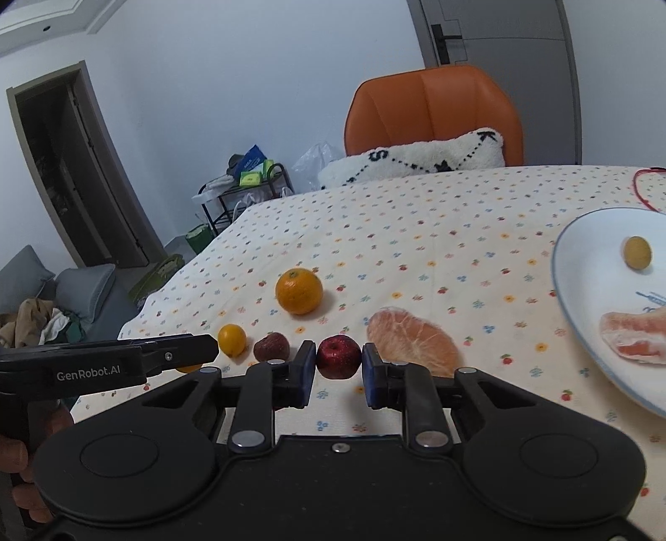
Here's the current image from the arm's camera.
Let me know whether the surface at <459, 60> is farther from the camera than 500 mm. Yes or no?
yes
what is distance of the surface at <313, 291> to the camera
Reply in plain English.
Estimated at 248 mm.
How far from the camera would you say the surface at <284, 426> is? Reply in plain English.
174 mm.
what's the real distance the surface at <284, 426> to the surface at <498, 183>
Reply in plain English.
Close to 374 mm.
How far does the surface at <240, 204> lie from the point of view of this shot? Reply in plain English.
The depth is 1961 mm.
How far away from the viewer does the surface at <498, 183> sit? Reply in plain English.
Roughly 360 mm.
